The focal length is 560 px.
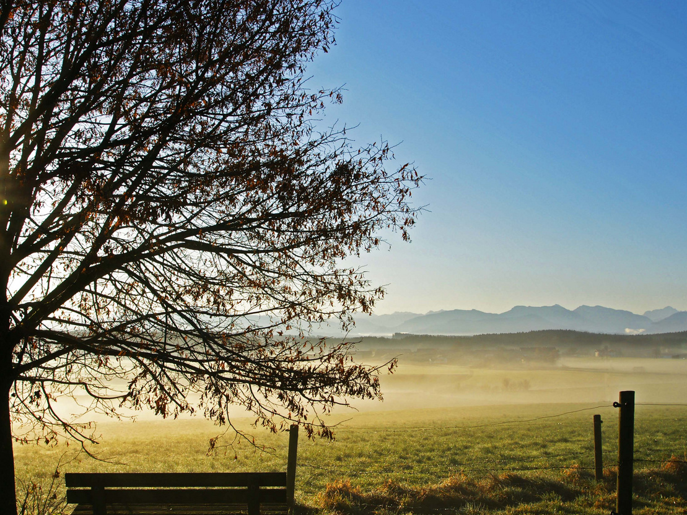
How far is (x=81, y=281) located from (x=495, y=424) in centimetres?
1618

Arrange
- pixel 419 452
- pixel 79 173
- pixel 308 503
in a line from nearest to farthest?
pixel 79 173 < pixel 308 503 < pixel 419 452

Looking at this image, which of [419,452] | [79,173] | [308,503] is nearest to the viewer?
[79,173]

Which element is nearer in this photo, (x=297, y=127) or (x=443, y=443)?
(x=297, y=127)

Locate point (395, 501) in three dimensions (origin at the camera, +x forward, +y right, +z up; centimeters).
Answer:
(945, 86, -407)

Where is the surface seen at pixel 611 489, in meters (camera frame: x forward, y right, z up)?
(10.37, 4.86, -4.22)

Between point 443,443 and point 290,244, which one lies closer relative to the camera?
point 290,244

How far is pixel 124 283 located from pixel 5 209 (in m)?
1.52

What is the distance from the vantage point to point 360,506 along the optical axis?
29.8ft

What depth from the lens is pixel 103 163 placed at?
19.9ft

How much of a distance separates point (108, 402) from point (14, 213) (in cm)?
246

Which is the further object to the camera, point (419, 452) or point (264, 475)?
point (419, 452)

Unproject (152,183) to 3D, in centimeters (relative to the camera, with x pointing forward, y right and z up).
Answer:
(643, -219, 85)

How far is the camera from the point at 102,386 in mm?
6156

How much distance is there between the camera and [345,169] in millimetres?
6769

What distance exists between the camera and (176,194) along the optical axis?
6385mm

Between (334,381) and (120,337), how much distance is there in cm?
237

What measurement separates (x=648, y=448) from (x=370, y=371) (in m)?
12.3

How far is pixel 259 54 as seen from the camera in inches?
273

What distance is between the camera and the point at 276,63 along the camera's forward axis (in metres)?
6.92

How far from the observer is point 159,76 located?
6.51 meters

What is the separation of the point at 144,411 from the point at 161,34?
4.33 m

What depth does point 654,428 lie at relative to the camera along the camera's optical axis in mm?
18285
